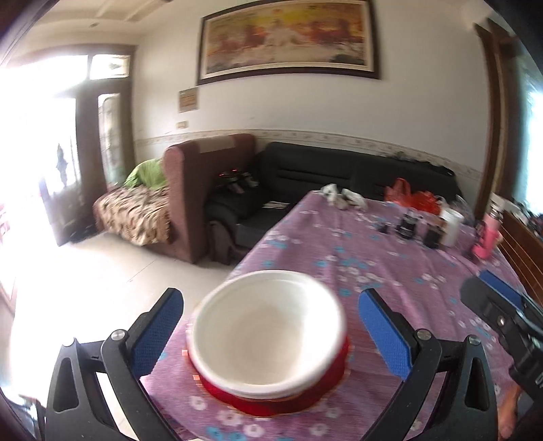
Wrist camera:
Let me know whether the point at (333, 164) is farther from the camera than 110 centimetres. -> Yes.
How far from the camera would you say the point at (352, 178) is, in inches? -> 60.2 inches.
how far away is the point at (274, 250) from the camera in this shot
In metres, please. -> 0.469 metres.
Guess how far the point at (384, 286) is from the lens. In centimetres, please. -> 37.3 centimetres.
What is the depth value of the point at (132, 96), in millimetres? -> 2162 millimetres.
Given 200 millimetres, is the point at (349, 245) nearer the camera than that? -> No.
